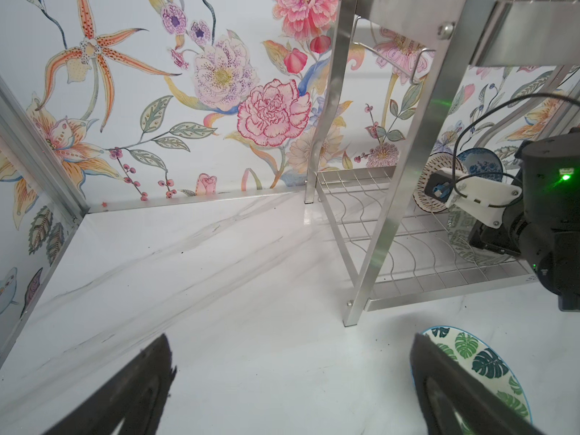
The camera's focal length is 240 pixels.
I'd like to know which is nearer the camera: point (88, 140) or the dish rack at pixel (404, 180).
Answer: The dish rack at pixel (404, 180) is closest.
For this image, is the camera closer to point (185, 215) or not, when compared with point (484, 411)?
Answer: no
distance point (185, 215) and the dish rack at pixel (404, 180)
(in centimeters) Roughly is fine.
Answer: About 45 centimeters apart.
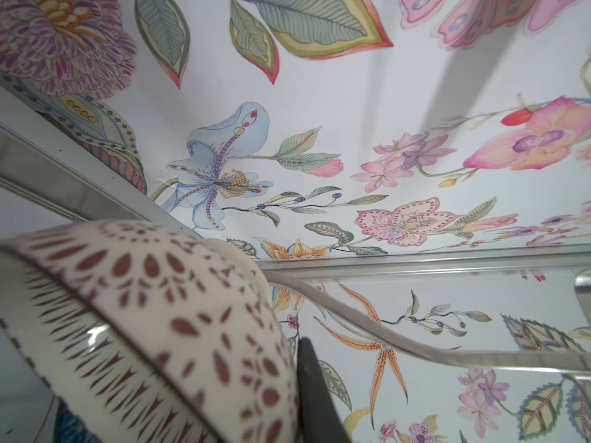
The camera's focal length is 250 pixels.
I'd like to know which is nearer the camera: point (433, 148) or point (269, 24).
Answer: Point (269, 24) is closest.
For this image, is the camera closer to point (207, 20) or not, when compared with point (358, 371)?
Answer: yes
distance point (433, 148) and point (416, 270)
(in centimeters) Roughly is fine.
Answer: About 32 centimeters apart.
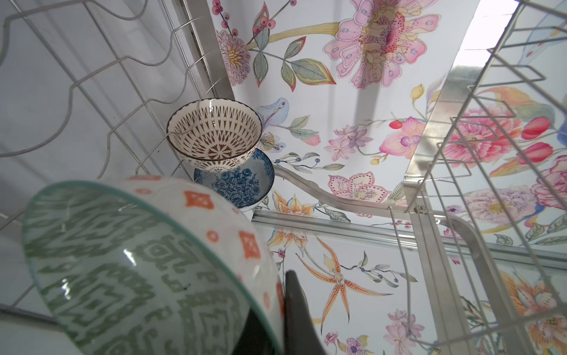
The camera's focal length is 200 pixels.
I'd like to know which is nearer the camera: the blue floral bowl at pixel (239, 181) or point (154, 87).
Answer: Point (154, 87) is closest.
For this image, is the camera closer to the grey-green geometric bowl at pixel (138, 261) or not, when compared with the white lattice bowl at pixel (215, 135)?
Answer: yes
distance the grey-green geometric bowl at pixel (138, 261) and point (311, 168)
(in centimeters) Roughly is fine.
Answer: About 44 centimeters apart.
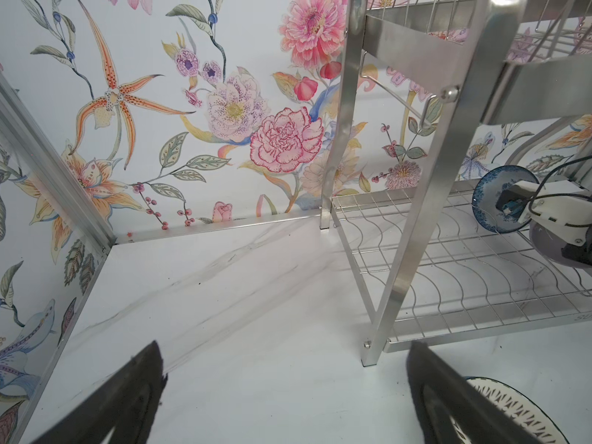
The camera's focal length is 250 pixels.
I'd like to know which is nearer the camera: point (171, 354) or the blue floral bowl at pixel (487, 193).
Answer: Point (171, 354) is closest.
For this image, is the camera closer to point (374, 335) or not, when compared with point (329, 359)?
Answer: yes
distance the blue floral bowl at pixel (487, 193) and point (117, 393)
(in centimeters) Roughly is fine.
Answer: About 64 centimeters apart.
